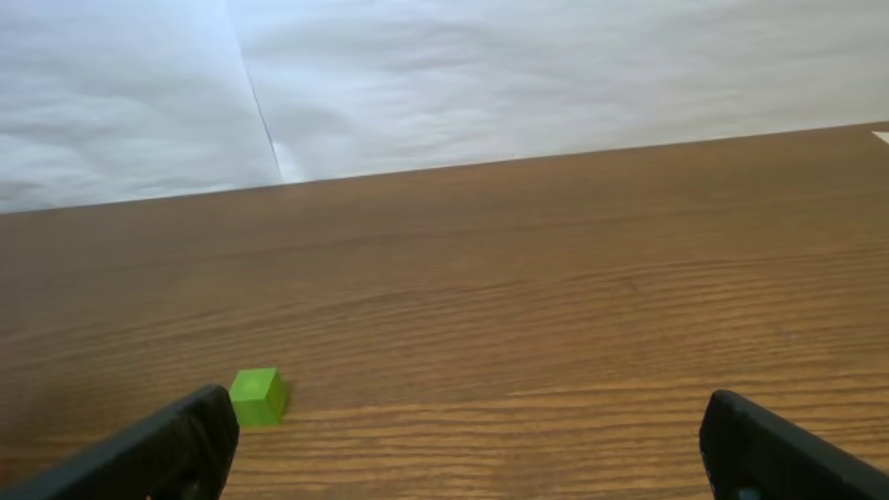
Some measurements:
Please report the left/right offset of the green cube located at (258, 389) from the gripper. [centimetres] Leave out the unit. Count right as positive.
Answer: -14.1
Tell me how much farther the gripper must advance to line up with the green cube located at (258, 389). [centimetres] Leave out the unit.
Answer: 13.1
